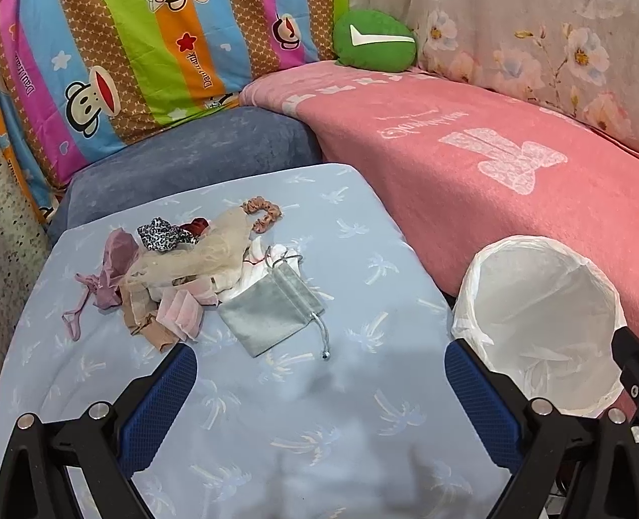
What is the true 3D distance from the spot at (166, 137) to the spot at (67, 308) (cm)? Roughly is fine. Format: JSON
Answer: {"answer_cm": 71}
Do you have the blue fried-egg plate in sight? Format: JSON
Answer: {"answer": false}
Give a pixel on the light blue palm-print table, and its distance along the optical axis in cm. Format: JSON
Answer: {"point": [313, 454], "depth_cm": 22}
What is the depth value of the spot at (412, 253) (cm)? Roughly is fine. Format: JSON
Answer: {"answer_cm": 39}
